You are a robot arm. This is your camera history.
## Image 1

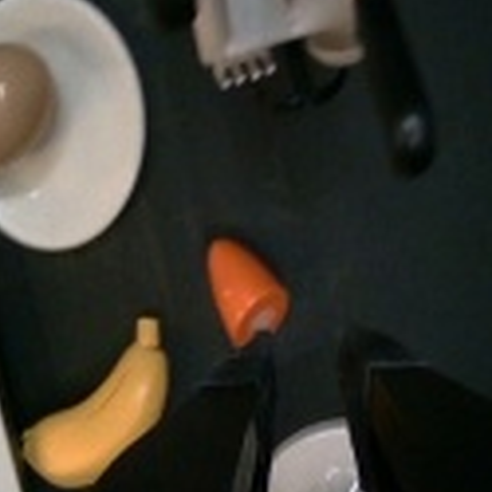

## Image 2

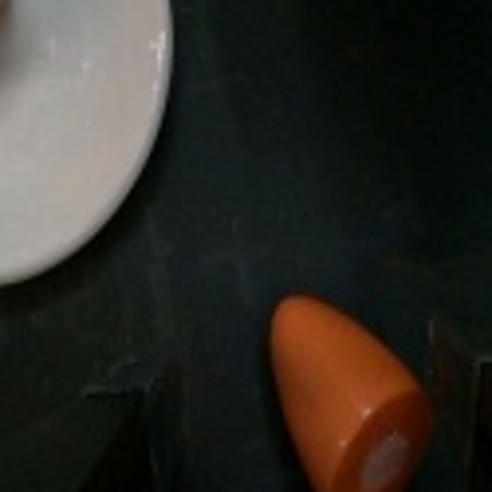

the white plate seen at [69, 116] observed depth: 17.7 cm
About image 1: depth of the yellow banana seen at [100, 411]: 32.7 cm
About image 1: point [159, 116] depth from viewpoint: 33.3 cm
